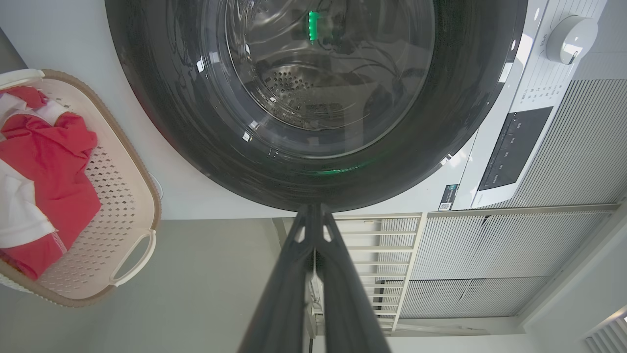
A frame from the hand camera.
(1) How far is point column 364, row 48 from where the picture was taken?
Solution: Estimated at 36.4 cm.
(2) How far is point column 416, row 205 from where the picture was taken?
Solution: Estimated at 50.0 cm.
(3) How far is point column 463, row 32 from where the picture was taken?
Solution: Estimated at 28.5 cm.
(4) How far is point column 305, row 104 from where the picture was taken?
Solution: Estimated at 41.5 cm.
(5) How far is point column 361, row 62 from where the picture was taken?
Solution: Estimated at 37.3 cm.
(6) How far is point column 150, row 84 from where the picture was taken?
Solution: Estimated at 32.8 cm.
